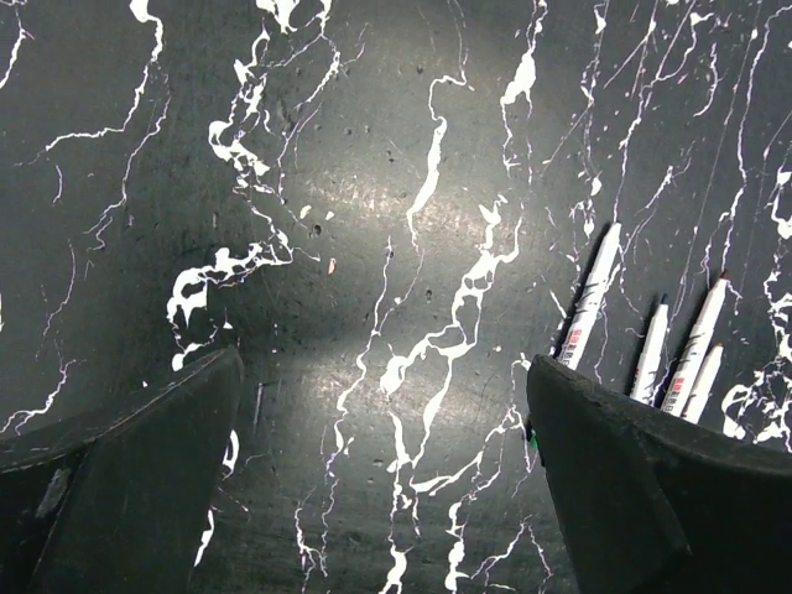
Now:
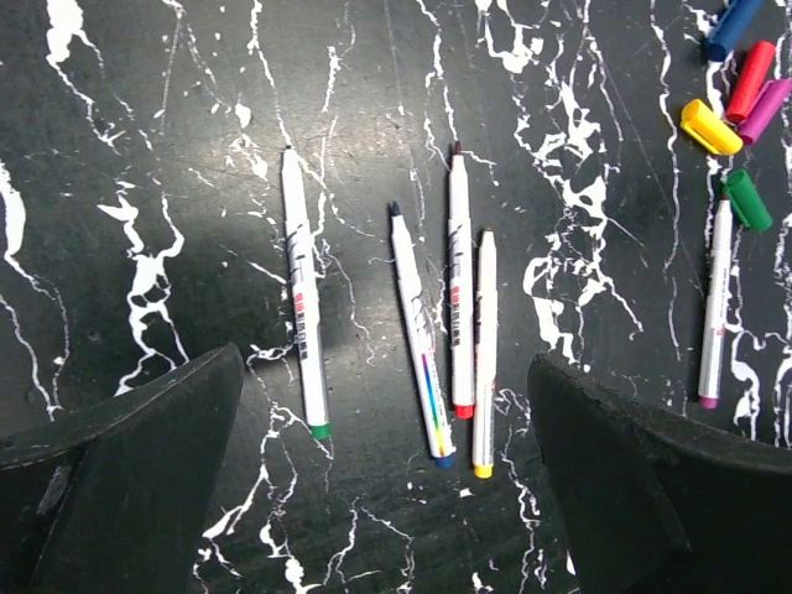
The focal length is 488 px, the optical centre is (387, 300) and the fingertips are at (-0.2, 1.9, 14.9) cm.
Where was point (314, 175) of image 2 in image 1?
[620, 249]
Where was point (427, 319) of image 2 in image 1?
[646, 394]
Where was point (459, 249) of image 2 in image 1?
[695, 350]
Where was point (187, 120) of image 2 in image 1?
[560, 174]
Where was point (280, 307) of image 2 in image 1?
[554, 333]
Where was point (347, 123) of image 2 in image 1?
[657, 222]
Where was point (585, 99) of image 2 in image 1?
out of view
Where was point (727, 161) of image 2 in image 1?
out of view
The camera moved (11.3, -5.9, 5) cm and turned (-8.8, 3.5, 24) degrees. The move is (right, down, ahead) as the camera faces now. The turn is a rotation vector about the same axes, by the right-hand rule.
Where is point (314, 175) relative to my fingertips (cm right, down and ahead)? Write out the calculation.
In image 1: (620, 249)
Lens distortion: small
With the camera's turn undone = (620, 249) rotated by (8.8, -3.5, -24) degrees = (537, 89)
Parallax in x = 537 - 314 = 223 px
Pixels from centre = 537 - 387 = 150 px
Depth = (focal length * move right - pixels from centre * move ahead) / parallax = (488 * 11.3 - 150 * 5) / 223 = (5514.4 - 750) / 223 = 4764.4 / 223 = 21.4 cm
Right of the camera = (x - centre x) * depth / focal length = (314 - 387) * 21.4 / 488 = -3.2 cm
Down from the camera = (y - centre y) * depth / focal length = (175 - 300) * 21.4 / 488 = -5.5 cm
From the fingertips = (right, down, depth) - fingertips = (-3.2, -5.5, 21.4) - (-0.2, 1.9, 14.9) = (-3.0, -7.4, 6.5) cm
Between the fingers? no
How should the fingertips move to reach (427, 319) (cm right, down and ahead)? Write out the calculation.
In image 1: (646, 394)
Lens distortion: small
With the camera's turn undone = (646, 394) rotated by (8.8, -3.5, -24) degrees = (609, 215)
Parallax in x = 609 - 427 = 182 px
Pixels from centre = 609 - 387 = 222 px
Depth = (focal length * move right - pixels from centre * move ahead) / parallax = (488 * 11.3 - 222 * 5) / 182 = (5514.4 - 1110) / 182 = 4404.4 / 182 = 24.2 cm
Right of the camera = (x - centre x) * depth / focal length = (427 - 387) * 24.2 / 488 = 2.0 cm
Down from the camera = (y - centre y) * depth / focal length = (319 - 300) * 24.2 / 488 = 0.9 cm
From the fingertips = (right, down, depth) - fingertips = (2.0, 0.9, 24.2) - (-0.2, 1.9, 14.9) = (2.2, -1.0, 9.3) cm
Between the fingers? no
